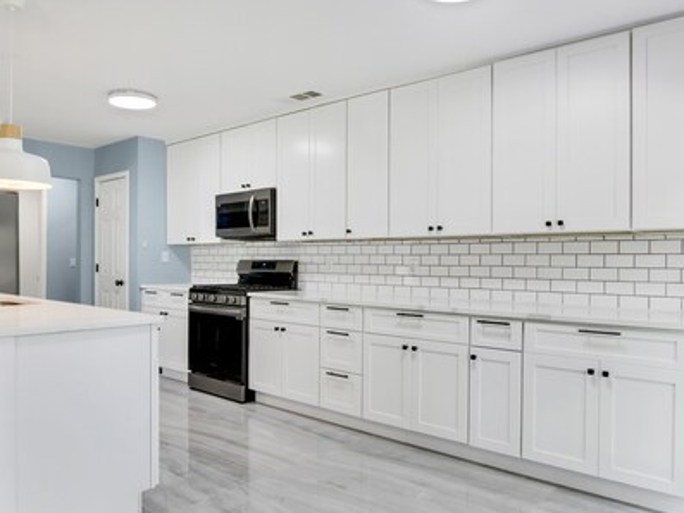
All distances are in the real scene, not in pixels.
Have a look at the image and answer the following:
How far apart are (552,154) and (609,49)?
60 cm

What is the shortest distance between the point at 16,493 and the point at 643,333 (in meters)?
2.81

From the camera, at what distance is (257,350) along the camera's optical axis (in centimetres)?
434

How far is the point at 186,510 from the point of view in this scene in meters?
2.46

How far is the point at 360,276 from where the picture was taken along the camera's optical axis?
14.8ft

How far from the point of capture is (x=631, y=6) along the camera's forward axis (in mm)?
2740

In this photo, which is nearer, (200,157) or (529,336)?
(529,336)

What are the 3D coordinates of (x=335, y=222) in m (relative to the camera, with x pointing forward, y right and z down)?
(4.27, -0.06, -0.26)

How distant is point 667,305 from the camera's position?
3063 millimetres

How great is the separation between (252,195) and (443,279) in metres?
1.90

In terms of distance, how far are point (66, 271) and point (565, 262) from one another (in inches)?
238

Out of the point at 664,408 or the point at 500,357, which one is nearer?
the point at 664,408

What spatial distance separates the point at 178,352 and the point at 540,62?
3876mm

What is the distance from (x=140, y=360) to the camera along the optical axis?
243 centimetres

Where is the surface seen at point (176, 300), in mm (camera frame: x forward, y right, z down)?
(5120, -1602, 427)

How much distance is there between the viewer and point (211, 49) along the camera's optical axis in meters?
3.27

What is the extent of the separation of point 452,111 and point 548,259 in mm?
1148

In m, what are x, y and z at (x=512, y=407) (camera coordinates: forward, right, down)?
(2.98, 0.93, 0.83)

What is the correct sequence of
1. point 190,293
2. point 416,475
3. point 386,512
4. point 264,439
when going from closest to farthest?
point 386,512 → point 416,475 → point 264,439 → point 190,293

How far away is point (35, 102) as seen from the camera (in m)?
4.27

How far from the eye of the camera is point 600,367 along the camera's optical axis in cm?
273

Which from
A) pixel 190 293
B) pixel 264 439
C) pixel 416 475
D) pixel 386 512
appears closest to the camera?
pixel 386 512

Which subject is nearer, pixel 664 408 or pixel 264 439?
pixel 664 408
